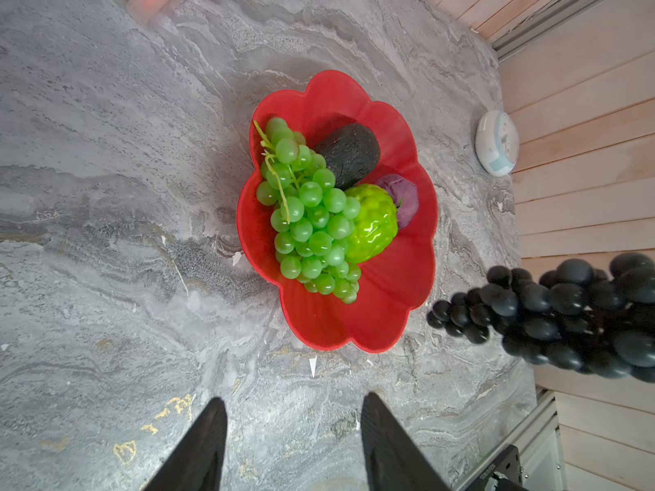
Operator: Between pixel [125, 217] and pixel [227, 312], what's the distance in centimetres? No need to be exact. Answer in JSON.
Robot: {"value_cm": 11}
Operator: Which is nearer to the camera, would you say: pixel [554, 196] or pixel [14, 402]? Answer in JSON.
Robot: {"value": "pixel [14, 402]"}
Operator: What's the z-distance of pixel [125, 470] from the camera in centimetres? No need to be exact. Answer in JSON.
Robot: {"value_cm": 18}
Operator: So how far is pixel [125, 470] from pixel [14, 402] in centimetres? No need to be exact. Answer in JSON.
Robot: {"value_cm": 8}
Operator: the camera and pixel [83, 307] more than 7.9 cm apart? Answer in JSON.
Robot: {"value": true}
